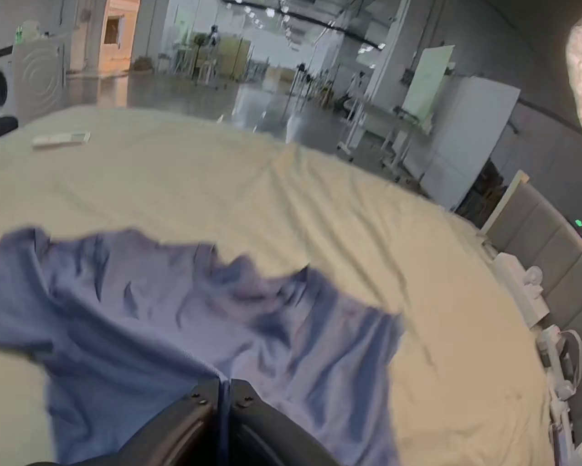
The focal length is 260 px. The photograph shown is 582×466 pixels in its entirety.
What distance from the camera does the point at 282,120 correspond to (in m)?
3.758

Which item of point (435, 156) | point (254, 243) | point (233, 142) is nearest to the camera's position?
point (254, 243)

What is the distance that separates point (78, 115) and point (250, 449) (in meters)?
1.000

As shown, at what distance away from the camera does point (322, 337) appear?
273 millimetres

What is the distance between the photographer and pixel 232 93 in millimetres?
4519

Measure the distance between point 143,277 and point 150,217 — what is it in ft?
0.390

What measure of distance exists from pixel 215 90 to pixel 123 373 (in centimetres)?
521.3

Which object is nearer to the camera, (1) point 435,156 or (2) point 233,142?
(2) point 233,142

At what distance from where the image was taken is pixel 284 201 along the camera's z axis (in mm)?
503

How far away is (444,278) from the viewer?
0.532 meters

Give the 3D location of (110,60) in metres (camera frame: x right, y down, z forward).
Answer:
(-4.050, -4.557, 4.463)

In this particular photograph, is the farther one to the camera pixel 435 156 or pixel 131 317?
pixel 435 156

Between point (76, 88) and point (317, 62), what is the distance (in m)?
5.447

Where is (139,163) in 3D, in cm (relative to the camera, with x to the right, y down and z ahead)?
(-29.2, -14.9, 44.5)

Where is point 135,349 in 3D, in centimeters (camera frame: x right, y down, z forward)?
(-12.5, 9.4, 16.8)

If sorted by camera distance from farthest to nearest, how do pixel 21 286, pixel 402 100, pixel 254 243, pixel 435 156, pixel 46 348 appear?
1. pixel 402 100
2. pixel 435 156
3. pixel 254 243
4. pixel 21 286
5. pixel 46 348

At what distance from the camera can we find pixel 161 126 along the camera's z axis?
655mm

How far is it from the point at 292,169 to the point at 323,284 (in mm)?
395

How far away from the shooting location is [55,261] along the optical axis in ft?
0.680

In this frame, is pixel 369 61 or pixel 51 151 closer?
pixel 51 151

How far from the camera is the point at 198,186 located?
440 mm

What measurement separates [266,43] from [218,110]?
3766 millimetres

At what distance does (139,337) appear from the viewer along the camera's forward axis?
0.171 metres
